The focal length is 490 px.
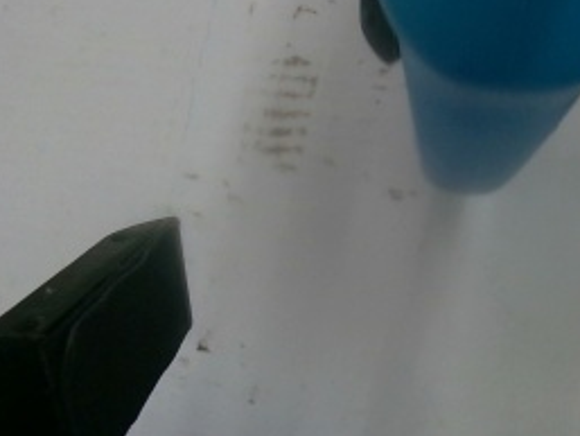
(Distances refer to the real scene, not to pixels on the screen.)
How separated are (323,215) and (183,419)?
5.67 inches

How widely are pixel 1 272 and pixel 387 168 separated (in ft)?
0.835

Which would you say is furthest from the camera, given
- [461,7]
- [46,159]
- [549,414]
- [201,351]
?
[46,159]

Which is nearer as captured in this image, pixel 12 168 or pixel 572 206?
pixel 572 206

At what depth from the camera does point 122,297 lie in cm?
7.5

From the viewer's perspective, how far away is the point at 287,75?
30.6 cm

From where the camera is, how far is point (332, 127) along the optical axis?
0.964 ft

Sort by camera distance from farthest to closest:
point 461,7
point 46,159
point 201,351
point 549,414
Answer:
1. point 46,159
2. point 201,351
3. point 549,414
4. point 461,7

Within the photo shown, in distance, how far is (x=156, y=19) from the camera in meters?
0.335

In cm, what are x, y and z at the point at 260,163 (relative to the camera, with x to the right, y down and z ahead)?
(-1.7, -3.3, 30.3)

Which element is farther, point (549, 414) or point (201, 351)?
point (201, 351)

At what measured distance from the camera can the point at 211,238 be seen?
0.306m

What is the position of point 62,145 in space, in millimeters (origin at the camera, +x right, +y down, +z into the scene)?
(-146, -47, 341)

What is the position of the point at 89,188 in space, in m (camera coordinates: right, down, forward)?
(-0.126, -0.019, 0.332)

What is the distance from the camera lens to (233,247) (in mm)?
301

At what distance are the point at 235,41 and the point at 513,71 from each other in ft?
0.882

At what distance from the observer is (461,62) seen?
0.249 feet

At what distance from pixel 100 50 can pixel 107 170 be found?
0.081 metres

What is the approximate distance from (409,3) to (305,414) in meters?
0.249

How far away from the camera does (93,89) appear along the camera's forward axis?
341 millimetres

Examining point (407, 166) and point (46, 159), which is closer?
point (407, 166)

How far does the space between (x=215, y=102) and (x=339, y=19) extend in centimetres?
9.3

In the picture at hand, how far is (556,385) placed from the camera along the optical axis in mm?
243
